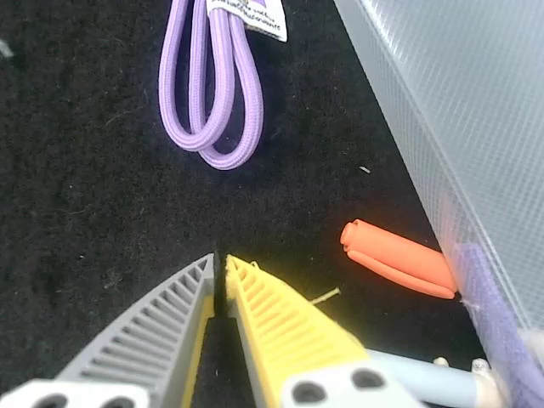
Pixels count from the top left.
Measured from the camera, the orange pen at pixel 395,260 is 12.7 cm away.
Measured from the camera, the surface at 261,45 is 14.1 cm away.
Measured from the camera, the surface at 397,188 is 13.8 cm away.
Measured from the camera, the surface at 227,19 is 13.3 cm away.
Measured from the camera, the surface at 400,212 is 13.7 cm away.
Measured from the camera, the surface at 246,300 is 10.7 cm away.
